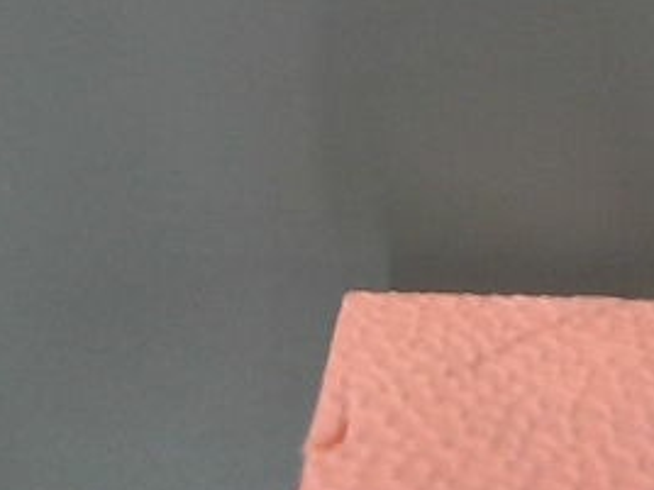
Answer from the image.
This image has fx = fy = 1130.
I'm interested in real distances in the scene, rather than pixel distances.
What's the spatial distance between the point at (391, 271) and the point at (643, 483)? about 2.6 in
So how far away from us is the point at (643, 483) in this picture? about 4.9 in
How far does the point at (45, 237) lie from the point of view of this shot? about 7.4 in
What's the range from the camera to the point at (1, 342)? about 7.6 in
